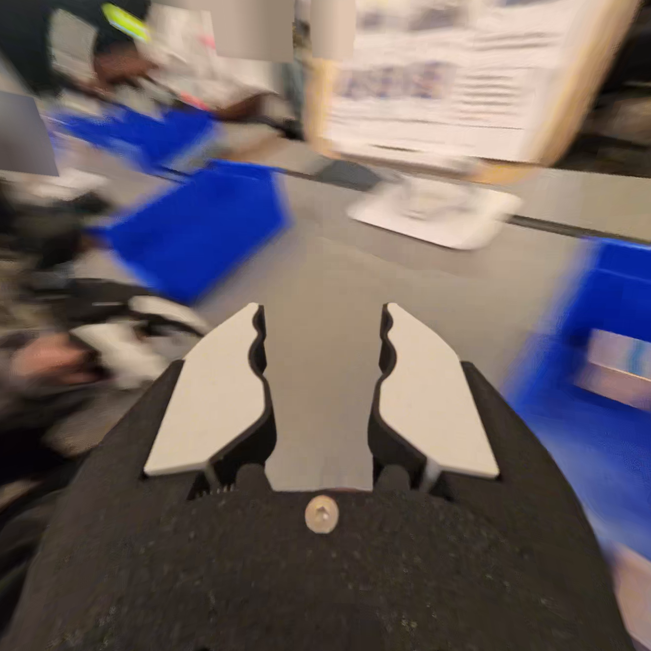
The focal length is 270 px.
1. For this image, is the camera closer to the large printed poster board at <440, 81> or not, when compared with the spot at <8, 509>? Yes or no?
yes
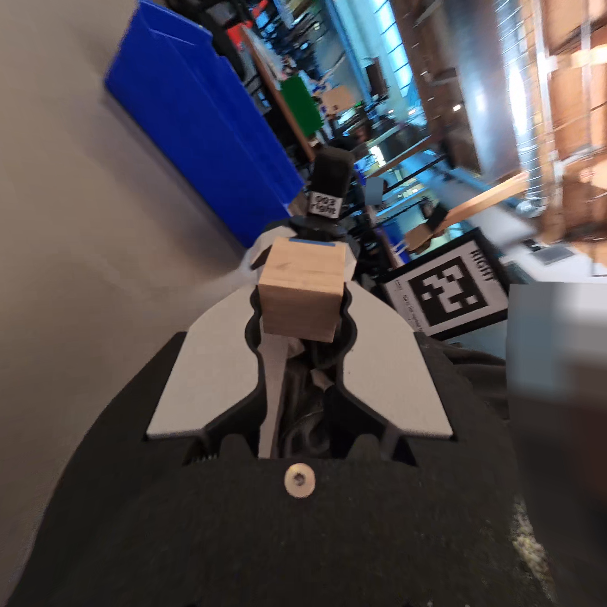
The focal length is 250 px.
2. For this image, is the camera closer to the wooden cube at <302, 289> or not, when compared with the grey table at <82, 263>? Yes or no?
yes
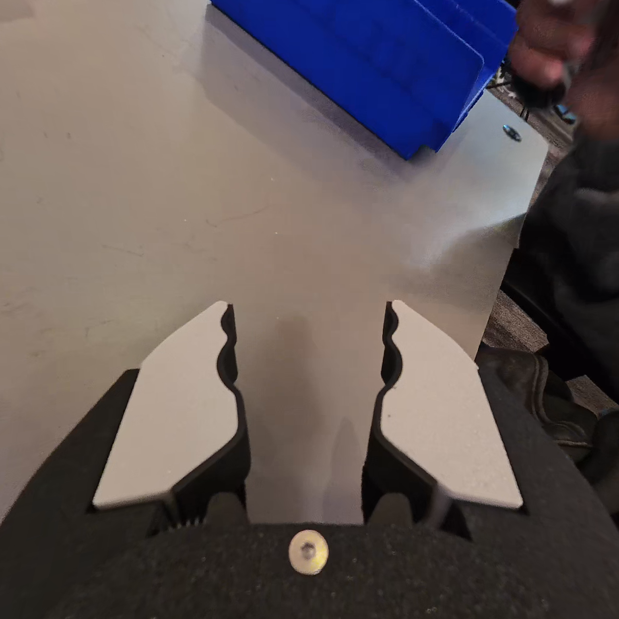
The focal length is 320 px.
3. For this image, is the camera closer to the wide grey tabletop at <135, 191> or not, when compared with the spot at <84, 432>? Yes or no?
no
